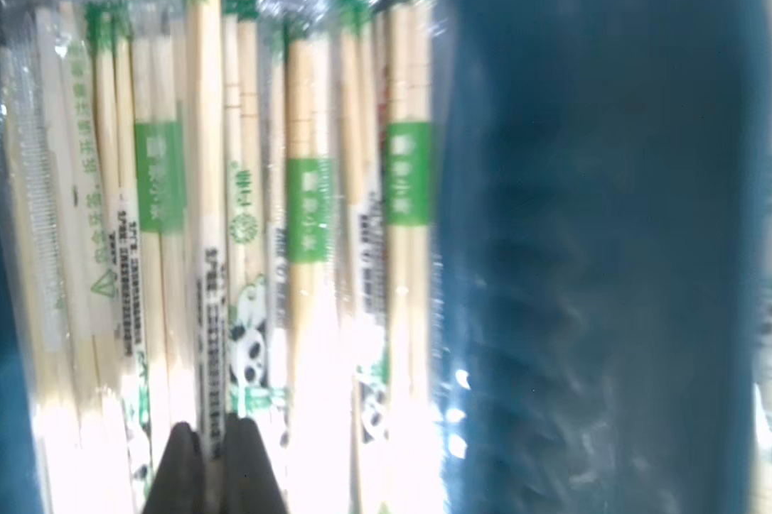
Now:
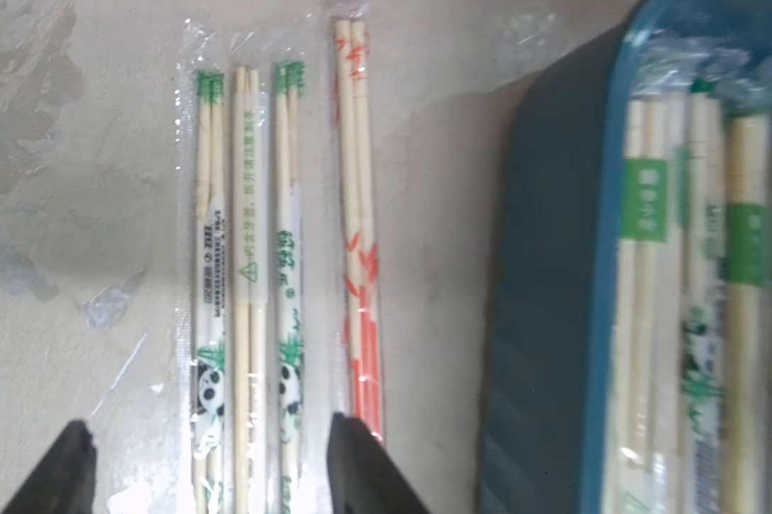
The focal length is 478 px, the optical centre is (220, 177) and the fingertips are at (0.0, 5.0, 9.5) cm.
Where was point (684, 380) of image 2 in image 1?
[226, 398]
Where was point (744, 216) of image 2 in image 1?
[299, 174]
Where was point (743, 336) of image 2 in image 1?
[304, 324]
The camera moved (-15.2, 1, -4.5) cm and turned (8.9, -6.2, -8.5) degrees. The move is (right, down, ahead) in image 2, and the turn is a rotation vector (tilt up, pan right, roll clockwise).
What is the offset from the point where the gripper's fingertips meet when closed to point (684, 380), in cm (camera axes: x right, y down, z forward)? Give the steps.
In image 1: (226, 398)
Lens distortion: small
Without the rotation = (226, 398) rotated by (-8.9, 6.2, 8.5) degrees = (239, 499)
Disparity in x = 239 - 684 = -445 px
Pixels from centre = 239 - 220 = 19 px
Depth = (focal length * move right - pixels from centre * move ahead) / disparity = (478 * (-15.2) - 19 * (-4.5)) / (-445) = (-7265.6 - (-85.5)) / (-445) = -7180.1 / (-445) = 16.1 cm
Right of the camera ≈ 15.7 cm
Down from the camera ≈ 6.5 cm
Offset = (right, down, depth) - fingertips = (15.7, 6.5, 16.1) - (0.0, 5.0, 9.5) = (15.7, 1.5, 6.6) cm
Between the fingers? no
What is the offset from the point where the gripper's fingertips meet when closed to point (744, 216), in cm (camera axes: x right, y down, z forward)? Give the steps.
In image 1: (299, 174)
Lens distortion: small
Without the rotation = (299, 174) rotated by (-8.9, 6.2, 8.5) degrees = (349, 266)
Disparity in x = 349 - 744 = -395 px
Pixels from centre = 349 - 220 = 129 px
Depth = (focal length * move right - pixels from centre * move ahead) / disparity = (478 * (-15.2) - 129 * (-4.5)) / (-395) = (-7265.6 - (-580.5)) / (-395) = -6685.1 / (-395) = 16.9 cm
Right of the camera = (x - centre x) * depth / focal length = (744 - 220) * 16.9 / 478 = 18.5 cm
Down from the camera = (y - centre y) * depth / focal length = (216 - 177) * 16.9 / 478 = 1.4 cm
Offset = (right, down, depth) - fingertips = (18.5, 1.4, 16.9) - (0.0, 5.0, 9.5) = (18.5, -3.6, 7.4) cm
Between the fingers? no
